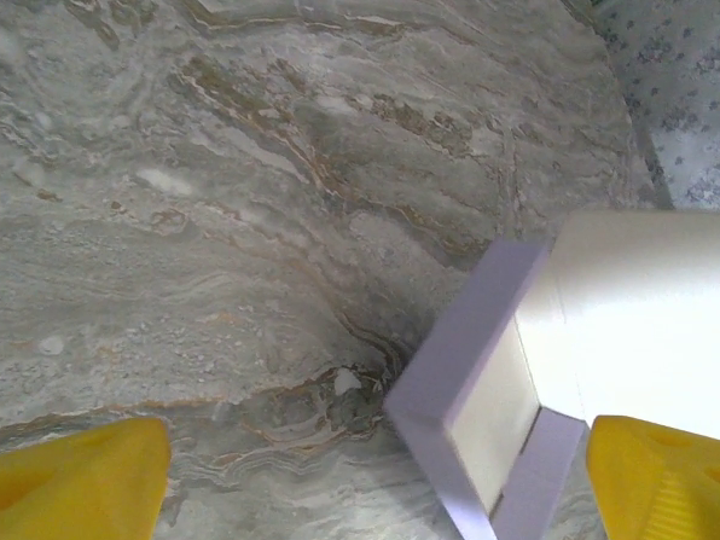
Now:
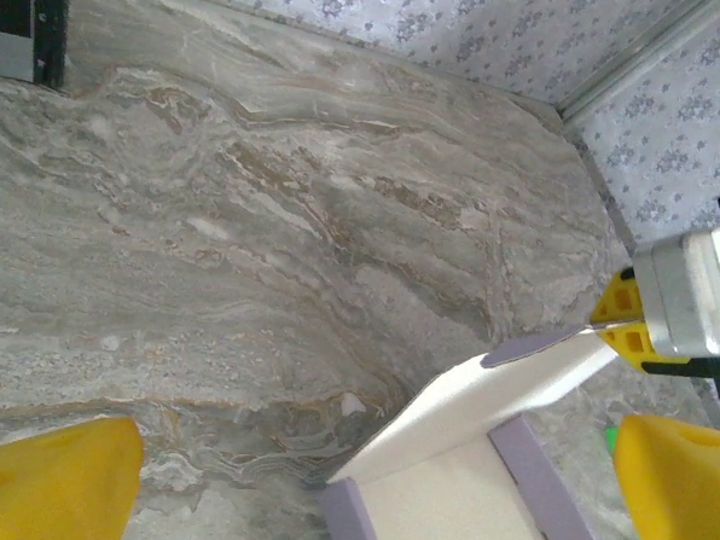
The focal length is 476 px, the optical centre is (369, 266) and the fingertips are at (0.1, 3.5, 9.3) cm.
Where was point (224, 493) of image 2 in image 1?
[206, 501]
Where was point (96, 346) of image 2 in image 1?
[33, 351]
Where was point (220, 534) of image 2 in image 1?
out of view
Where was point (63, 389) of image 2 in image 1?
out of view
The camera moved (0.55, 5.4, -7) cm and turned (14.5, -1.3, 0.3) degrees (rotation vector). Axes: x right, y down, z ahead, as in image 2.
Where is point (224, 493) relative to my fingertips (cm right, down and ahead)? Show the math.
Same point in image 1: (206, 501)
Lens distortion: small
Corrected for the turn = (206, 501) rotated by (-14.5, 1.3, -0.3) degrees = (191, 675)
Shift in y = 675 - 493 = 182 px
Pixels from centre = 675 - 266 = 409 px
Depth = (focal length * move down - pixels from centre * move ahead) / shift = (476 * 5.4 - 409 * (-7)) / 182 = (2570.4 - (-2863)) / 182 = 5433.4 / 182 = 29.9 cm
Right of the camera ≈ -9.2 cm
Down from the camera ≈ 14.4 cm
From the fingertips = (right, down, depth) - fingertips = (-9.2, 14.4, 29.9) - (0.1, 3.5, 9.3) = (-9.3, 10.9, 20.6) cm
Is that point where the fingertips would close? no
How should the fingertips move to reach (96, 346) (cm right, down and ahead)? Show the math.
Same point in image 1: (33, 351)
Lens distortion: small
Corrected for the turn = (33, 351) rotated by (-14.5, 1.3, -0.3) degrees = (23, 483)
Shift in y = 483 - 346 = 137 px
Pixels from centre = 483 - 266 = 217 px
Depth = (focal length * move down - pixels from centre * move ahead) / shift = (476 * 5.4 - 217 * (-7)) / 137 = (2570.4 - (-1519)) / 137 = 4089.4 / 137 = 29.8 cm
Right of the camera ≈ -17.3 cm
Down from the camera ≈ 5.1 cm
From the fingertips = (right, down, depth) - fingertips = (-17.3, 5.1, 29.8) - (0.1, 3.5, 9.3) = (-17.4, 1.6, 20.5) cm
Is that point where the fingertips would close? no
